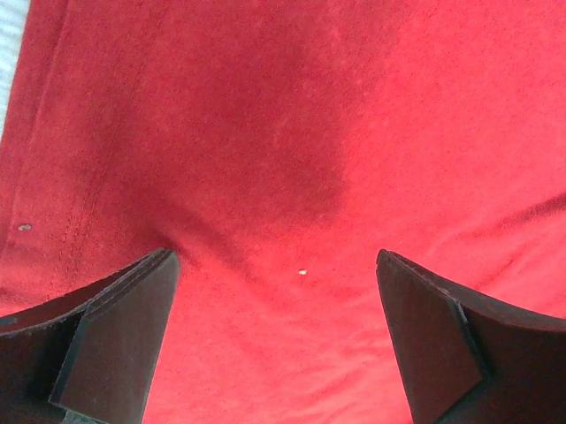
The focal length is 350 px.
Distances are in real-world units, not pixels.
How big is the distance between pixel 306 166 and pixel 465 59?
0.085m

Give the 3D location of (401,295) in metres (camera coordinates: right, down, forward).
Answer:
(0.041, 0.028, 0.120)

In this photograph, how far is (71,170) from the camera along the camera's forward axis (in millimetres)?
123

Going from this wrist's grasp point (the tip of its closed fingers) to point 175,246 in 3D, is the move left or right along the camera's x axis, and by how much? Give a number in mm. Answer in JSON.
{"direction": "left", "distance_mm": 44}

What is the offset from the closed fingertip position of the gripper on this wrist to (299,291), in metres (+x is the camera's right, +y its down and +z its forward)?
(0.012, 0.023, 0.037)

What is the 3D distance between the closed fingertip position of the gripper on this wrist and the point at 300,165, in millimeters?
41

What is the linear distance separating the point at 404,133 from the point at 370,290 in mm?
92

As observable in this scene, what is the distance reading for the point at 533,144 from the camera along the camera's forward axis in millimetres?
190

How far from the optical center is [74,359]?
75 millimetres

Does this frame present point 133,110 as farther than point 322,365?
No

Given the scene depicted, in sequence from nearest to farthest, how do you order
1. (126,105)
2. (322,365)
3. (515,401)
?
1. (515,401)
2. (126,105)
3. (322,365)

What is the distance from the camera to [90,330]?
0.081m

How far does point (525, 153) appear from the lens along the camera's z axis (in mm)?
191

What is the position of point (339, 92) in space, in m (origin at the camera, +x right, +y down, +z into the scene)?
(0.023, -0.050, 0.141)

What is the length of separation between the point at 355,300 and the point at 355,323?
20 mm

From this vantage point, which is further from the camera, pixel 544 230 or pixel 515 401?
pixel 544 230

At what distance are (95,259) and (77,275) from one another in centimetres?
1.1

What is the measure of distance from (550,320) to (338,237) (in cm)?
10.8

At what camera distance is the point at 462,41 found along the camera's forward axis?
0.148 metres

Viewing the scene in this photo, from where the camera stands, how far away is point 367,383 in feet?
0.827

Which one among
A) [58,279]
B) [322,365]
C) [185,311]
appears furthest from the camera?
[322,365]

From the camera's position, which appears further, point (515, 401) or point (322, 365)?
point (322, 365)

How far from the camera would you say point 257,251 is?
16.5cm

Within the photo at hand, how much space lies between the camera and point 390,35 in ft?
0.450

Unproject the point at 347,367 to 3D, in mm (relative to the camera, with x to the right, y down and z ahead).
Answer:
(43, 104, 234)

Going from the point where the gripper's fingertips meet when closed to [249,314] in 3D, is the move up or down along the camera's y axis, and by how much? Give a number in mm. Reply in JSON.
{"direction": "down", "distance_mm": 35}

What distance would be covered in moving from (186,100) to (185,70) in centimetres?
1.0
